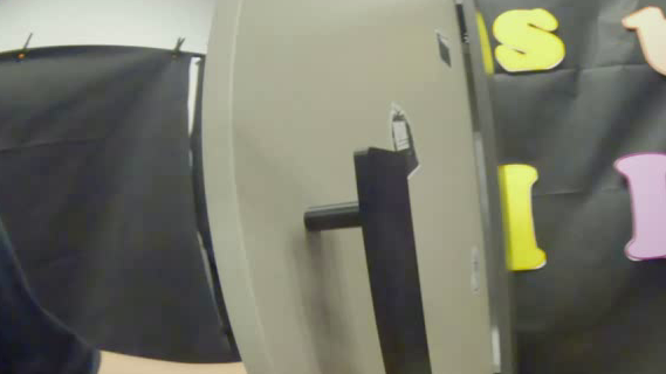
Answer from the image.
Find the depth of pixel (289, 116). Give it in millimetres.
151 mm
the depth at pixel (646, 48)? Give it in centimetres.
77.2 cm
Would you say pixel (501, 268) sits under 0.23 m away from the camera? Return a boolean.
false
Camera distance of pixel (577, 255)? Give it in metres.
0.761 m
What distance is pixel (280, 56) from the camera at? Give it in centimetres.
15.1 cm
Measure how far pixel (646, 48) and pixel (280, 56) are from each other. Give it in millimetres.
1180 mm
